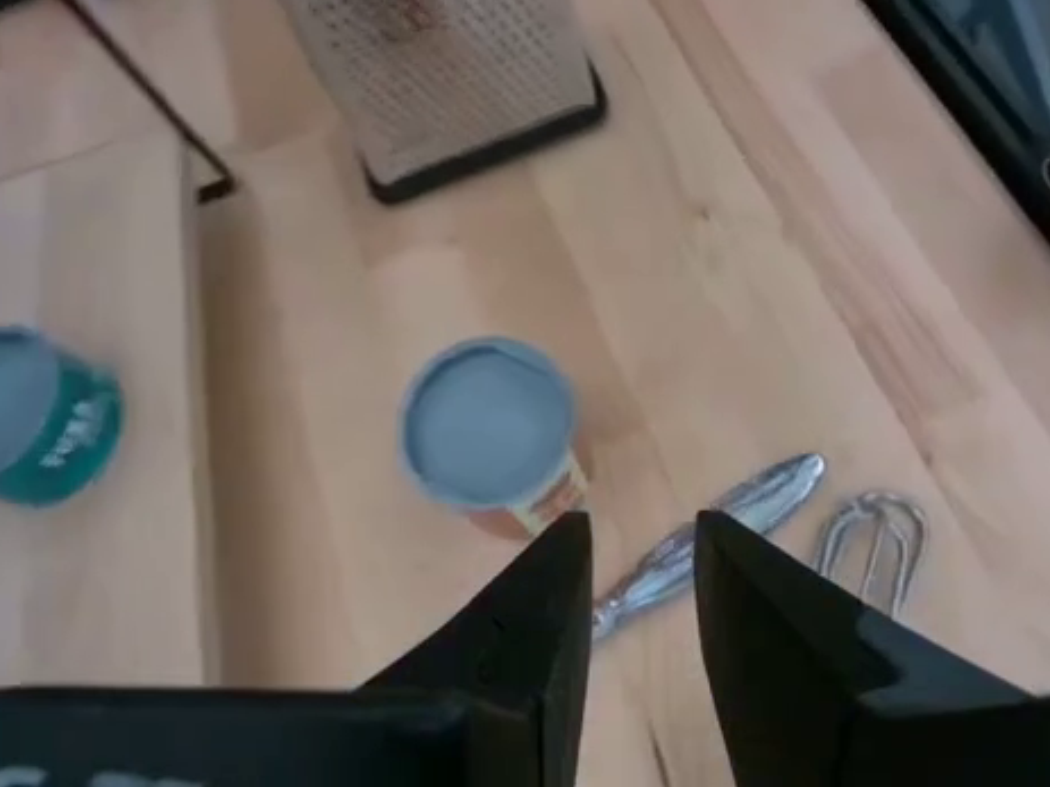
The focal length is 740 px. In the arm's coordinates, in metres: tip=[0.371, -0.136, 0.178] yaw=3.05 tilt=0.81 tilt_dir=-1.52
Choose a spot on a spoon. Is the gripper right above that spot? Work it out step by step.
Spoon: at (765, 495)
Spot straight below the gripper: (675, 677)
Error right in the picture ~ 0.039 m
Error up in the picture ~ 0.065 m
Picture right, in the arm's axes = (cos(yaw), sin(yaw)) = (cos(3.05), sin(3.05)) = (-0.996, 0.091)
Picture up, in the arm's axes = (-sin(yaw), cos(yaw)) = (-0.091, -0.996)
Move = error right * picture right + error up * picture up = 0.039 * (-0.996, 0.091) + 0.065 * (-0.091, -0.996) = (-0.045, -0.061) m
Target = tip + move = (0.371, -0.136) + (-0.045, -0.061) = (0.326, -0.197) m
Length of the move = sqrt((-0.045)**2 + (-0.061)**2) = 0.076 m
Lined up (within 0.02 m)? 0.076 >= 0.02, so no
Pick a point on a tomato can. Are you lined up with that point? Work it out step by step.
Tomato can: at (490, 427)
Spot straight below the gripper: (675, 677)
Error right in the picture ~ -0.056 m
Error up in the picture ~ 0.075 m
Picture right, in the arm's axes = (cos(yaw), sin(yaw)) = (cos(3.05), sin(3.05)) = (-0.996, 0.091)
Picture up, in the arm's axes = (-sin(yaw), cos(yaw)) = (-0.091, -0.996)
Move = error right * picture right + error up * picture up = -0.056 * (-0.996, 0.091) + 0.075 * (-0.091, -0.996) = (0.049, -0.080) m
Target = tip + move = (0.371, -0.136) + (0.049, -0.080) = (0.420, -0.216) m
Length of the move = sqrt(0.049**2 + (-0.080)**2) = 0.094 m
Lined up (within 0.02 m)? 0.094 >= 0.02, so no
